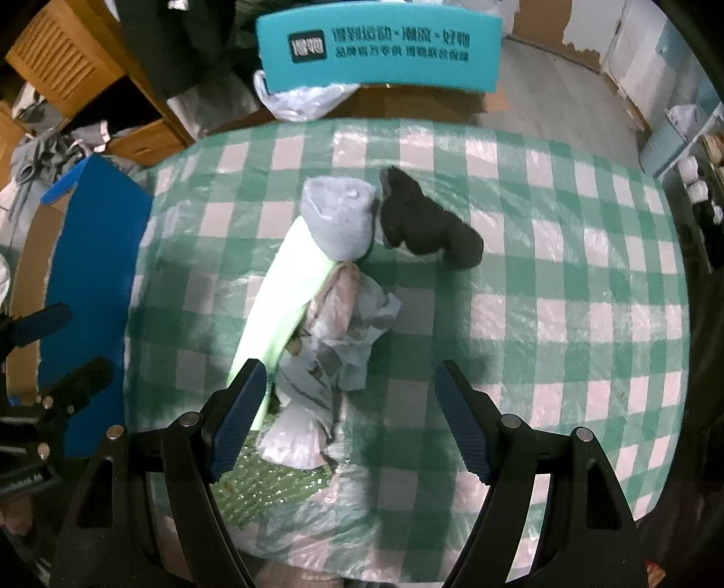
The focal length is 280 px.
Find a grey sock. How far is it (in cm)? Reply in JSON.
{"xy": [342, 217], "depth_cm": 17.8}
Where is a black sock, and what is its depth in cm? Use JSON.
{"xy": [426, 226], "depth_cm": 18.2}
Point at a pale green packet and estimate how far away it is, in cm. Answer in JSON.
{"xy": [290, 299], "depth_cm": 19.8}
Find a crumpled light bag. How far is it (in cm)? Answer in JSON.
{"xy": [349, 326], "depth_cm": 18.1}
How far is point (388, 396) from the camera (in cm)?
19.3
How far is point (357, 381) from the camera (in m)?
0.190
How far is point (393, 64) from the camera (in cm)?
29.0
